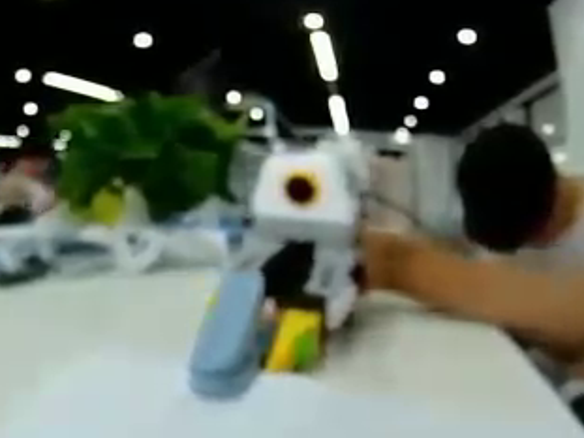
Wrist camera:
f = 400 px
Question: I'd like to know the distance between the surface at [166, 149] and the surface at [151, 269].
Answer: 167 mm

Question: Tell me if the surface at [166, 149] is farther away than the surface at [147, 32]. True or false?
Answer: false

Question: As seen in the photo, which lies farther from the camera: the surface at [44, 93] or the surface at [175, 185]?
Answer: the surface at [44, 93]

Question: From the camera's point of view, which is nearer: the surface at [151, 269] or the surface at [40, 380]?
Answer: the surface at [40, 380]

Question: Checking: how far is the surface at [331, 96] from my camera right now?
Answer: 5526 mm

